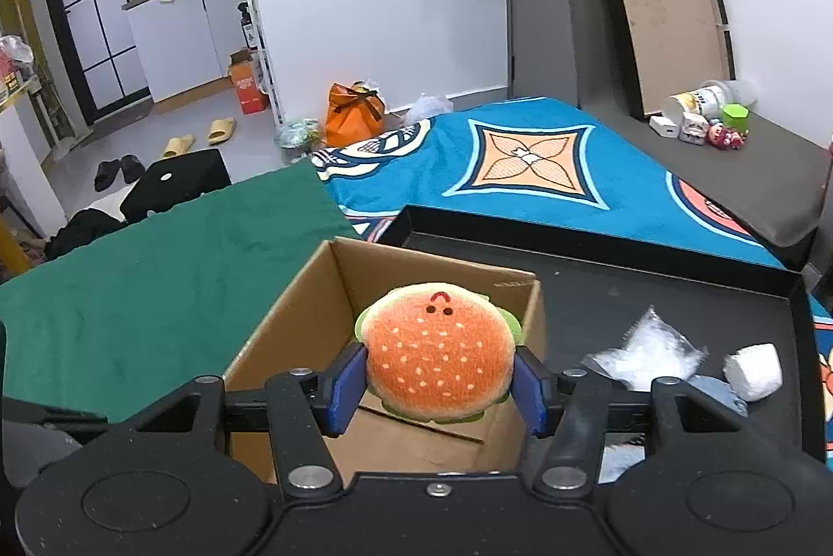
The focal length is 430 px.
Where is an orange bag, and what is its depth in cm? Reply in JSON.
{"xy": [354, 113], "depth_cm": 127.0}
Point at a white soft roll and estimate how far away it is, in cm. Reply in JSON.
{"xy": [754, 371], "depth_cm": 24.0}
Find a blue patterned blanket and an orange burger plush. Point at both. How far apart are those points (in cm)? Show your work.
Blue patterned blanket: pixel (543, 168), depth: about 50.3 cm
Orange burger plush: pixel (438, 351), depth: about 11.7 cm
Difference in the image plane: about 17.7 cm
Depth difference = 50.3 - 11.7 = 38.6 cm
Distance = sqrt(difference in the image plane^2 + depth difference^2) = sqrt(17.7^2 + 38.6^2) = 42.5 cm
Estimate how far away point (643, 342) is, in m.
0.286
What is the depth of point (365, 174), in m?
0.534
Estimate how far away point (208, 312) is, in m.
0.383
